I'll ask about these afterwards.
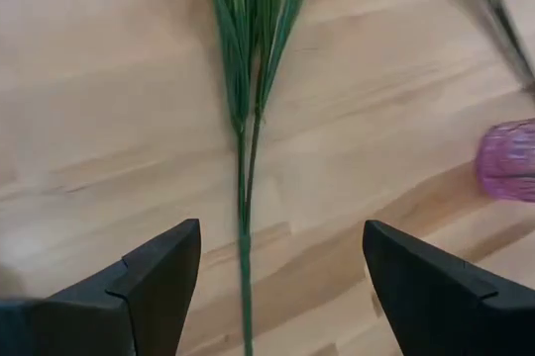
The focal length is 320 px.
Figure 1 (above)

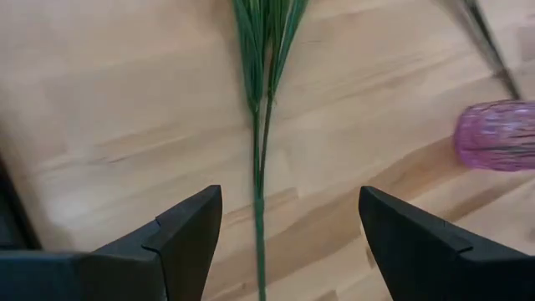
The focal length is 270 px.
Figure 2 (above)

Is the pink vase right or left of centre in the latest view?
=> right
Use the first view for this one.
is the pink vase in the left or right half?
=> right
